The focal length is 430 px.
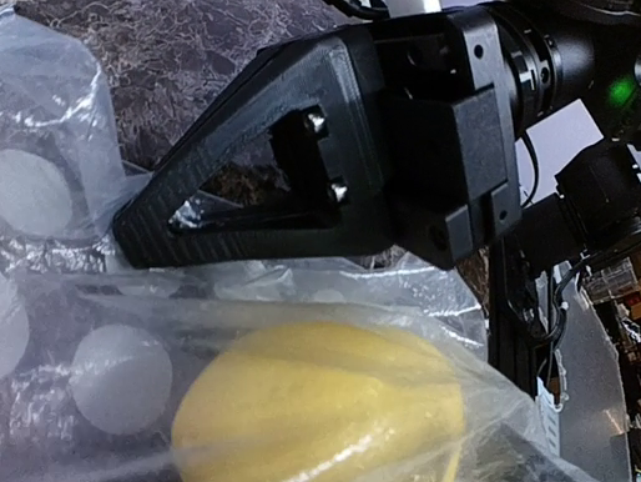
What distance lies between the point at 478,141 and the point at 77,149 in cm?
11.5

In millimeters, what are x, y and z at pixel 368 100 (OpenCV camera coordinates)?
(13, -38, 112)

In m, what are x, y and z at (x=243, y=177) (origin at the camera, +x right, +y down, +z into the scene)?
(-0.031, -0.026, 0.172)

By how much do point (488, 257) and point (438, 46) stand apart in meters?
0.28

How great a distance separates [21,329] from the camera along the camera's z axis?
8.7cm

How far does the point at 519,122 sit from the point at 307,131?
0.08m

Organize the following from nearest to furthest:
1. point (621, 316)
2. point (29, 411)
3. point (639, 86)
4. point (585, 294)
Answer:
point (29, 411)
point (639, 86)
point (585, 294)
point (621, 316)

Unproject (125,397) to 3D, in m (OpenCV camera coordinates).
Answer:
(-0.051, 0.041, 0.099)

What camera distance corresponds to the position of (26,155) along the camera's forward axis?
10.3 centimetres

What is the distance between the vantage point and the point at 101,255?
11.0cm

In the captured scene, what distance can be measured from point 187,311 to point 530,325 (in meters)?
0.30

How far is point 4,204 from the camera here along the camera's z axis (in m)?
0.09

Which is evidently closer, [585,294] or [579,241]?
[579,241]

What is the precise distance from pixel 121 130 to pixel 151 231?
0.05m

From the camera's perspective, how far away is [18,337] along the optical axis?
0.09 m

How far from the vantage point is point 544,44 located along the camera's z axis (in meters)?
0.13

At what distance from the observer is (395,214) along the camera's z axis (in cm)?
12.5

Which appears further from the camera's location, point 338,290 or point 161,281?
point 338,290

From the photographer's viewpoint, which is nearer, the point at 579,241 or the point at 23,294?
the point at 23,294

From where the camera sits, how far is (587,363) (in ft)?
1.52

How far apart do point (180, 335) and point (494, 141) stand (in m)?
0.10

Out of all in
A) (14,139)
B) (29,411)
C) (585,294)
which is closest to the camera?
(29,411)

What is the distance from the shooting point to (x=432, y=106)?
3.85 inches
